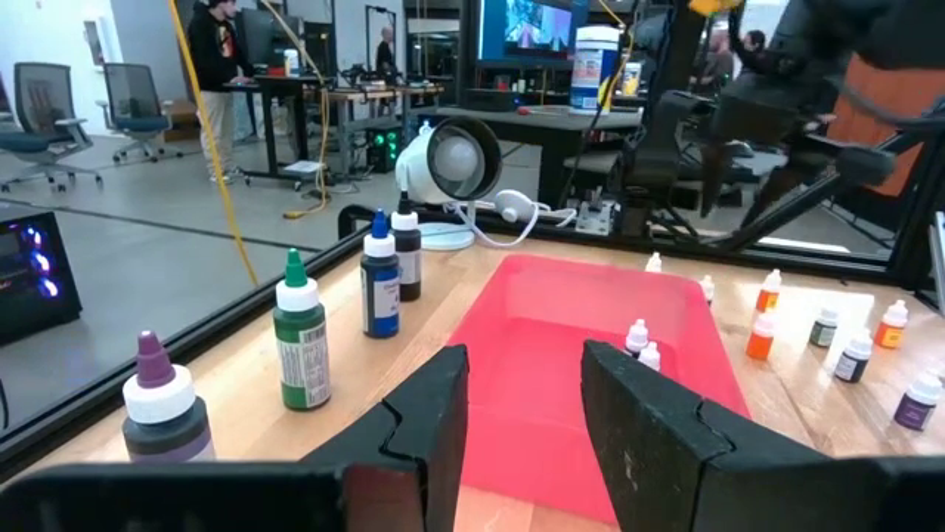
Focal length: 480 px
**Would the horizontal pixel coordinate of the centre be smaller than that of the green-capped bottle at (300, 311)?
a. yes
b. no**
b.

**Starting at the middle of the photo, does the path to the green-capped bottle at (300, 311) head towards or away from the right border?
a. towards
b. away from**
b.

